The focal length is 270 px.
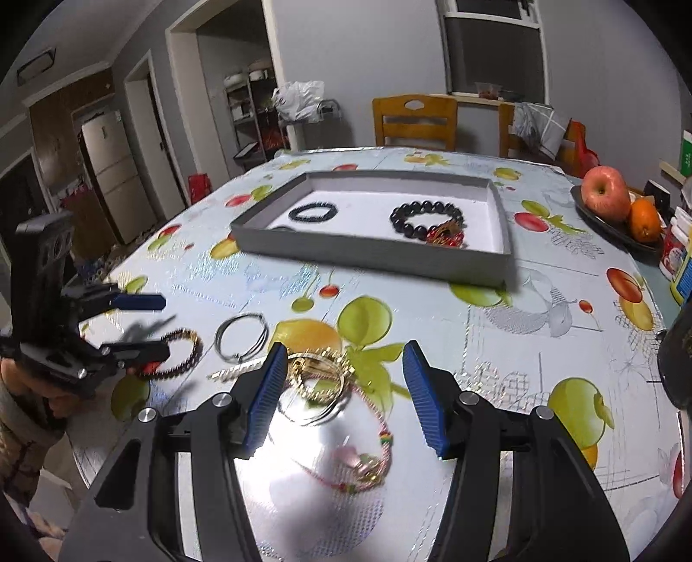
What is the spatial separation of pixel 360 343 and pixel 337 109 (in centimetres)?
135.3

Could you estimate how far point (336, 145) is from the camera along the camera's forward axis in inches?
55.82

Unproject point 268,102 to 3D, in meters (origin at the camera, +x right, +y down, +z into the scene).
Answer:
(-0.744, -1.812, 2.136)

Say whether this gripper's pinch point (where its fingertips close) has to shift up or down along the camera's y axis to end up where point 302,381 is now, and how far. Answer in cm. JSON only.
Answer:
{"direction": "down", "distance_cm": 2.8}

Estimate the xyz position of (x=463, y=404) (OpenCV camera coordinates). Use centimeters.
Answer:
(3.9, 3.9, 7.4)

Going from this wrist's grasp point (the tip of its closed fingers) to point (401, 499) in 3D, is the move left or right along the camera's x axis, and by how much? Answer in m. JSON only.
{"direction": "right", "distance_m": 0.029}

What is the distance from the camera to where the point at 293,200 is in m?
0.398

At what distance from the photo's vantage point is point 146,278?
0.307 meters

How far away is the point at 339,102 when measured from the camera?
1225 mm

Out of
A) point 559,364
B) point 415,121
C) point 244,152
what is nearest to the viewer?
point 559,364

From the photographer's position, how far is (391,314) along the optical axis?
203 mm

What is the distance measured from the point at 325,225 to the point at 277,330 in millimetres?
167

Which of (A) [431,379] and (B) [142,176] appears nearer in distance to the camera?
(A) [431,379]

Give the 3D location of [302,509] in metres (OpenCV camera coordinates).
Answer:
(-0.021, 0.118, 0.101)

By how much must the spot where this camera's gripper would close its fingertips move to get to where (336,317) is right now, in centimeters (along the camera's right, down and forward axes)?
(-0.6, -1.0, 7.9)

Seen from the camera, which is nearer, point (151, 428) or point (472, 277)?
point (151, 428)

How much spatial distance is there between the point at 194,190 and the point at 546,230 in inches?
99.68

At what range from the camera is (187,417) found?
69 millimetres

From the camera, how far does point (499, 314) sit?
183mm

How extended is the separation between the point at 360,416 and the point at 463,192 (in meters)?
0.324

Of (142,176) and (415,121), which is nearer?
(415,121)

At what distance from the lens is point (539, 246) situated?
242mm

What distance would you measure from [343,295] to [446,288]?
0.292 ft

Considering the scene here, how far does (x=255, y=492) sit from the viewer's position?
0.109 metres

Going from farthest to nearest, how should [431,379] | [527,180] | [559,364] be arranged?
1. [527,180]
2. [559,364]
3. [431,379]

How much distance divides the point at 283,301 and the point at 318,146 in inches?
59.39

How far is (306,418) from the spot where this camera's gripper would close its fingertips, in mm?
53
